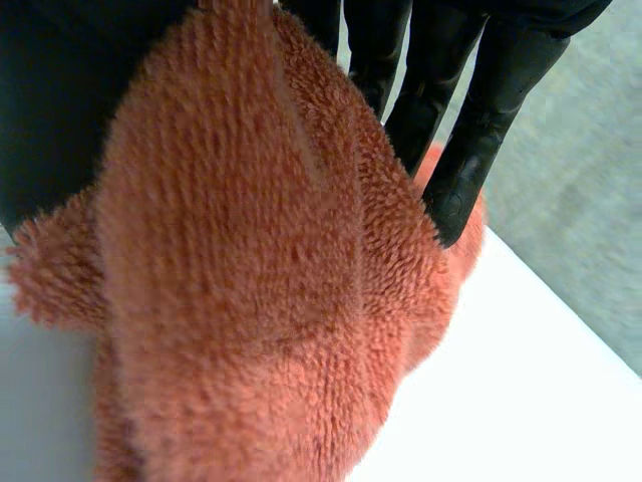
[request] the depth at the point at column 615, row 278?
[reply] about 0.529 metres
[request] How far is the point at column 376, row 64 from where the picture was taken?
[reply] about 0.133 metres
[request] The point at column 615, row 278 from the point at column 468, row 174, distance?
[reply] about 0.555 metres
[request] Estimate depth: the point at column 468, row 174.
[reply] about 0.113 metres
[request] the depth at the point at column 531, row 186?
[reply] about 0.593 metres
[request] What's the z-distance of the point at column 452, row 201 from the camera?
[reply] about 0.113 metres
